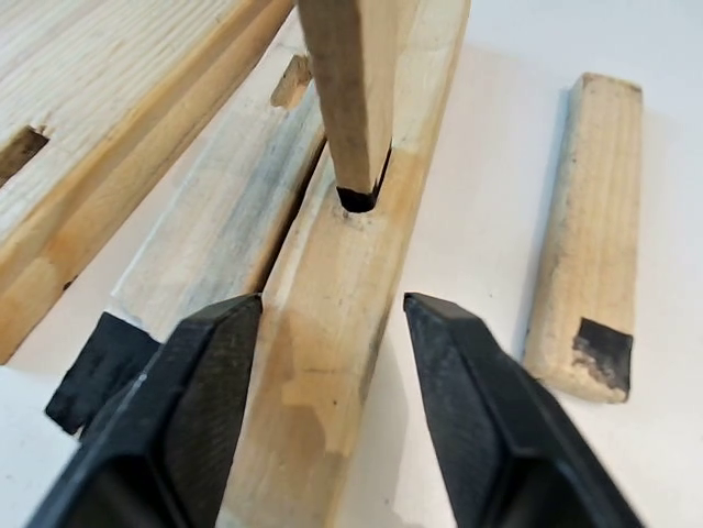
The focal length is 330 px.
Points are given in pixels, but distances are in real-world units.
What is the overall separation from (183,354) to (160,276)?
53 mm

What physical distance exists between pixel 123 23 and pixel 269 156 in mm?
101

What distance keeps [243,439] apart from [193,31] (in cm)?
16.5

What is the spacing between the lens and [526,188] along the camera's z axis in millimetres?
153

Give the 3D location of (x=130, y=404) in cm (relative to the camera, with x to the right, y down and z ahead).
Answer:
(-3.6, 2.0, 5.6)

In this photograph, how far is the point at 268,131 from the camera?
0.126 metres

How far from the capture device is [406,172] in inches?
4.52

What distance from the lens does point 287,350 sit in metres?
0.098

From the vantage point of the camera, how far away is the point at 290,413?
0.092 metres

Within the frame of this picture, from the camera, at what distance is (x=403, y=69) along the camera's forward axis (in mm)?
129

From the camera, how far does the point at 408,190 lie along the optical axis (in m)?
0.113

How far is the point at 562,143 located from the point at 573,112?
15 mm

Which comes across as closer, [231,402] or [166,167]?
[231,402]

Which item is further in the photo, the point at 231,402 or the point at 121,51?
the point at 121,51

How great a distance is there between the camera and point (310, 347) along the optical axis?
97mm

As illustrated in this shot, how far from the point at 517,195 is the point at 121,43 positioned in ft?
0.608

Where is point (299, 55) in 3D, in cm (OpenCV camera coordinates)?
(-2.0, -9.4, 13.9)

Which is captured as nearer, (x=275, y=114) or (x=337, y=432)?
(x=337, y=432)

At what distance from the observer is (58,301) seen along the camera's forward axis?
0.131m

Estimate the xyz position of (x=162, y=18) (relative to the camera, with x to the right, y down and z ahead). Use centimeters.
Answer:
(-8.2, -11.7, 14.7)

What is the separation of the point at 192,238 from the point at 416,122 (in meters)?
0.089
